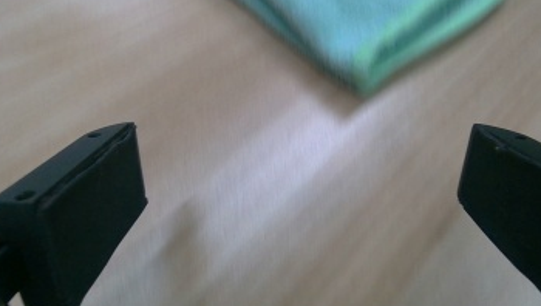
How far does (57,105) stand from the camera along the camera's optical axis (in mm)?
140

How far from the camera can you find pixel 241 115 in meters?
0.14

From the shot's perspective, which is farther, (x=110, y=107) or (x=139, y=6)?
(x=139, y=6)

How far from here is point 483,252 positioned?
11.8cm

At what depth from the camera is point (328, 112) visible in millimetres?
140

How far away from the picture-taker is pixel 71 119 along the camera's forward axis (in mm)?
137

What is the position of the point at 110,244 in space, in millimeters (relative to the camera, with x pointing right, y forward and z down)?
(-36, 77, 21)

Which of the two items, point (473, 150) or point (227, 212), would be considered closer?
point (473, 150)

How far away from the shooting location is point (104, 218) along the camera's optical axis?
0.07 m

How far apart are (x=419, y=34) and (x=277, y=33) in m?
0.07

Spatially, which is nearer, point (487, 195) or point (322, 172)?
point (487, 195)

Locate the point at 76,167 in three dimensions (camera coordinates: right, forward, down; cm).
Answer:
(-3.9, 6.8, 0.3)

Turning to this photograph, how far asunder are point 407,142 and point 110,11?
15.0cm

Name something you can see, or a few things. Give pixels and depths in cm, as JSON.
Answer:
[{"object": "cloth", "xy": [362, 2], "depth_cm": 16.1}]

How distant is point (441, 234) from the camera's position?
120 mm

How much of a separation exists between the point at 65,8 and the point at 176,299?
0.478 ft

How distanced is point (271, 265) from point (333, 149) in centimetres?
5.0

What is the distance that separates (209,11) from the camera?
162 mm
